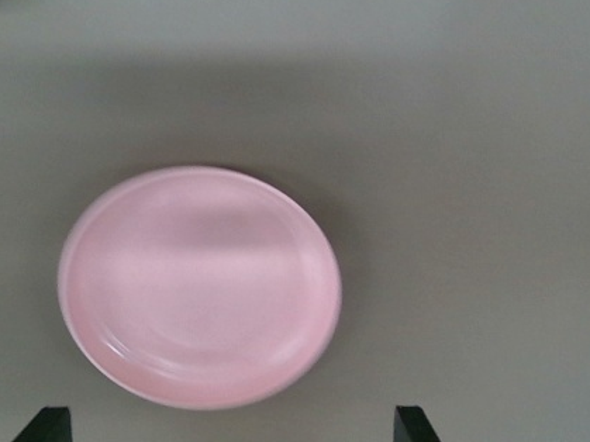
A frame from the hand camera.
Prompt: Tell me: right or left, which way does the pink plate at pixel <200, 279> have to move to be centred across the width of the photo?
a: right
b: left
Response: a

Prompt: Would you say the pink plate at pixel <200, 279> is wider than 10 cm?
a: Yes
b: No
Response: a

